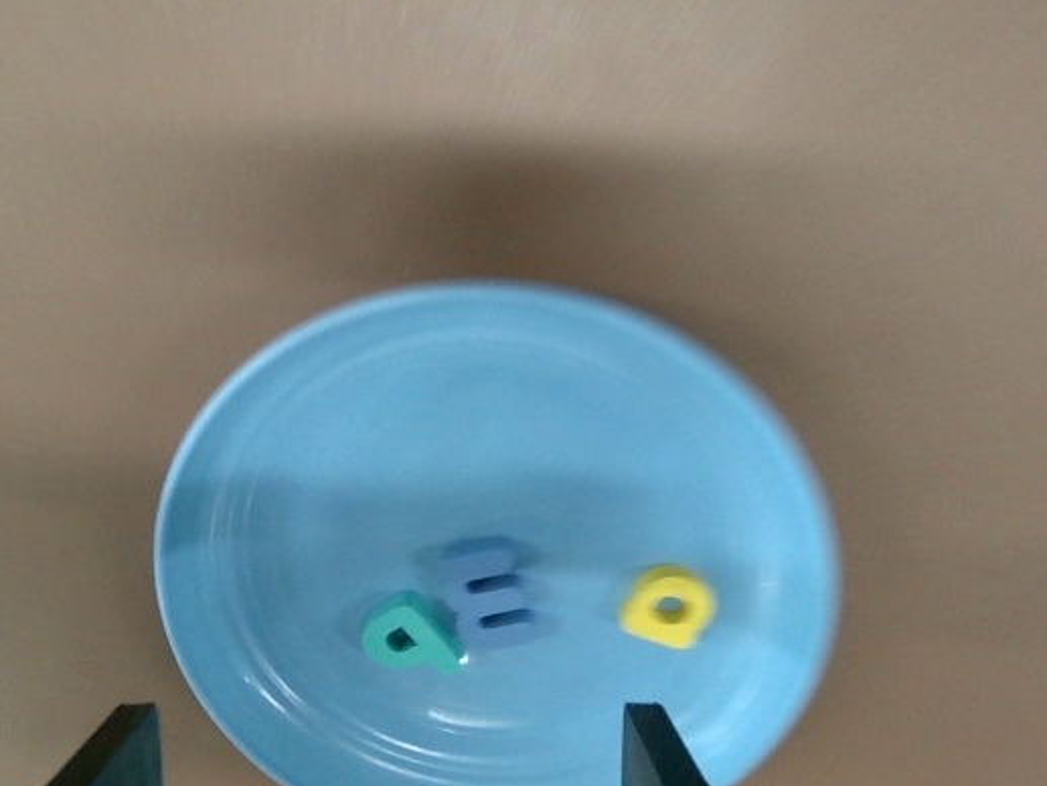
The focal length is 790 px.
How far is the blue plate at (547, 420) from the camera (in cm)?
22.8
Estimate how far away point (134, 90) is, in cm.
21.1
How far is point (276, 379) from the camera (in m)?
0.22
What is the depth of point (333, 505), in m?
0.25
